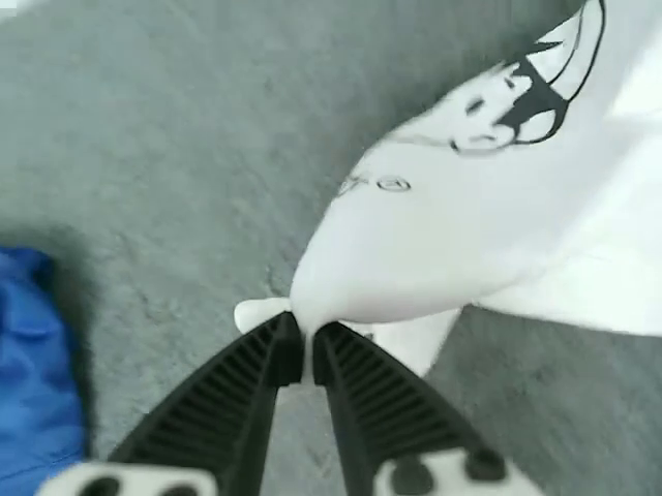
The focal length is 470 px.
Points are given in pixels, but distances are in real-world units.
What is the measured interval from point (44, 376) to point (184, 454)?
0.857 feet

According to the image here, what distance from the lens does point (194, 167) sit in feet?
1.106

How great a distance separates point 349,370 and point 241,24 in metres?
0.312

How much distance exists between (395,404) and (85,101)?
14.14 inches

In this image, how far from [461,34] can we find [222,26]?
171 mm

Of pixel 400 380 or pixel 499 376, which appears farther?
pixel 499 376

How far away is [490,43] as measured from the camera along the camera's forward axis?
1.026 feet

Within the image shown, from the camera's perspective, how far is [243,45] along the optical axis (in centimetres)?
34.1

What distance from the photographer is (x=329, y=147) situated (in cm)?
32.3

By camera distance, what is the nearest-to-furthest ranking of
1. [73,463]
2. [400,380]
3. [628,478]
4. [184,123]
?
1. [400,380]
2. [628,478]
3. [73,463]
4. [184,123]

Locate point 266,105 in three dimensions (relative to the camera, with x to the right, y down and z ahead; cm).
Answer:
(-4.5, -10.2, 33.4)

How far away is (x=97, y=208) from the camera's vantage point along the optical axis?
1.131ft

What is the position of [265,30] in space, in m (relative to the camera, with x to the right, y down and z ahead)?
(-0.047, -0.159, 0.340)

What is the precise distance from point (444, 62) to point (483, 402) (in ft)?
0.730

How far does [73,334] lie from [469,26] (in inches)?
13.67

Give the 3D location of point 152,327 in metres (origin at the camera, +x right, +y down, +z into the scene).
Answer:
(-0.124, 0.054, 0.327)

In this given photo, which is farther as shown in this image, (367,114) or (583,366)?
(367,114)

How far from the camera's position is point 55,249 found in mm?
346

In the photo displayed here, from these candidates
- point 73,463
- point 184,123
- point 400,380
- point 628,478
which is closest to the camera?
point 400,380

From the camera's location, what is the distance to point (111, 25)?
1.182ft

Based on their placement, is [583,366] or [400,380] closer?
[400,380]

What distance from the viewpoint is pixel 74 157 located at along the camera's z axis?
35.3 cm

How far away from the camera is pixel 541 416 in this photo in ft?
0.921
